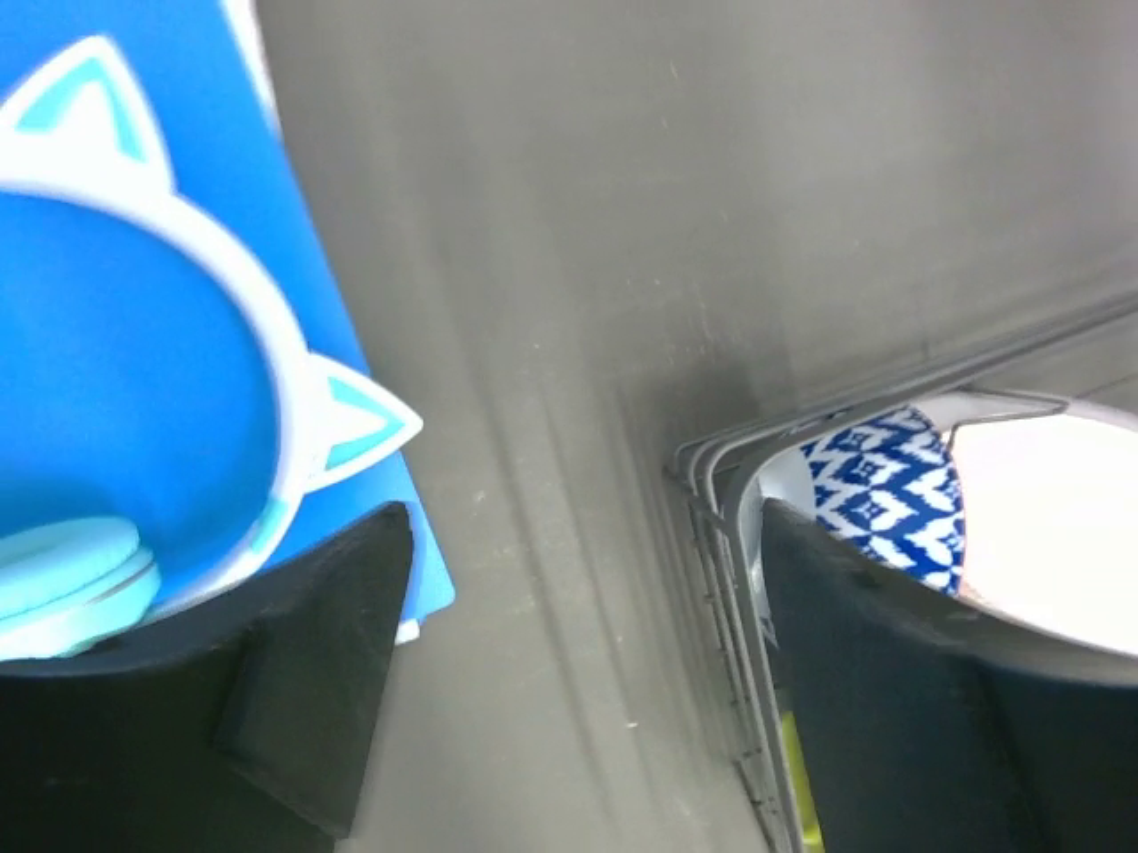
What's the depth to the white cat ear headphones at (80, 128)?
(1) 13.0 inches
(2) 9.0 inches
(2) 9.0 inches
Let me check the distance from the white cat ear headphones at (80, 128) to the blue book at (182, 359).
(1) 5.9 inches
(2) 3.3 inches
(2) 3.3 inches
